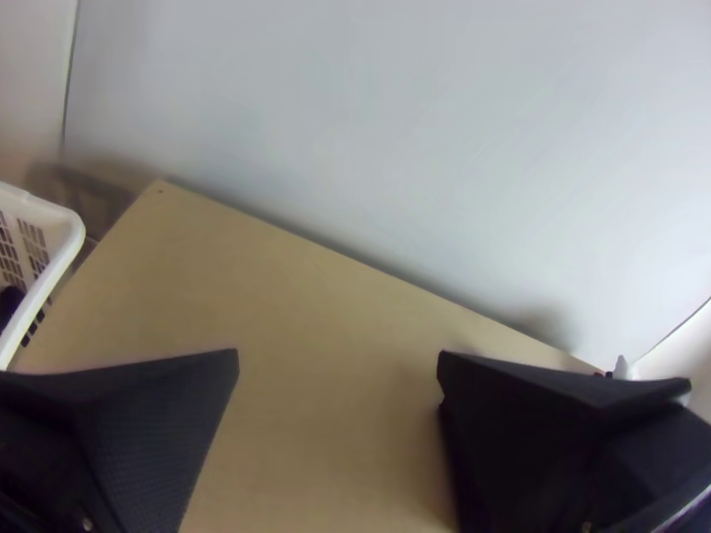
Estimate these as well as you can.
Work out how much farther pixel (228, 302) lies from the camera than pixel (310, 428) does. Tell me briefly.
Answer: From the viewpoint, pixel (228, 302) is farther than pixel (310, 428) by approximately 6.0 centimetres.
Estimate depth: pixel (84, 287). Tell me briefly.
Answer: Pixel (84, 287) sits 31.5 centimetres from the camera.
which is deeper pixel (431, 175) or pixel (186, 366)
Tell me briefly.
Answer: From the camera's viewpoint, the farther of pixel (431, 175) and pixel (186, 366) is pixel (431, 175).
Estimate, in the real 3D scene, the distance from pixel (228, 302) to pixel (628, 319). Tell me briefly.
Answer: Taking depth into account, pixel (228, 302) and pixel (628, 319) are 105.6 centimetres apart.
